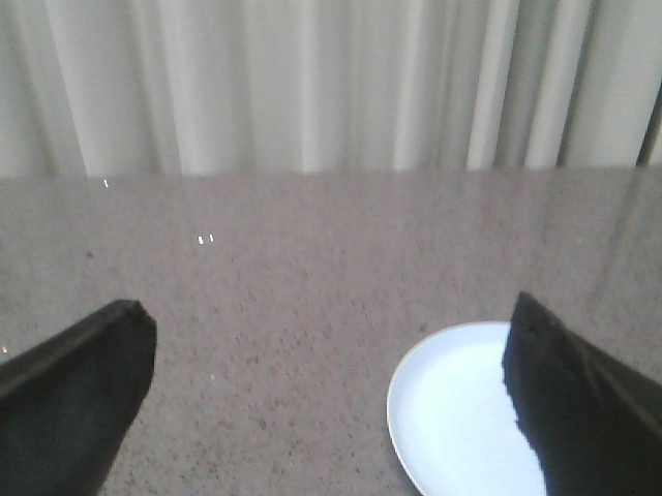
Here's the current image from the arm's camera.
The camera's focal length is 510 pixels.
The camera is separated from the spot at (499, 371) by 39.4 cm.
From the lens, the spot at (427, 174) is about 71.7 cm away.
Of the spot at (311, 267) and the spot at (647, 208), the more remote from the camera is the spot at (647, 208).
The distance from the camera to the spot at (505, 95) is 68.6 cm.
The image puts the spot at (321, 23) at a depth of 63.1 cm.
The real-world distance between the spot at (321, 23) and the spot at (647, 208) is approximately 45.5 cm.
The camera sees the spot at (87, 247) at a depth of 56.0 cm.
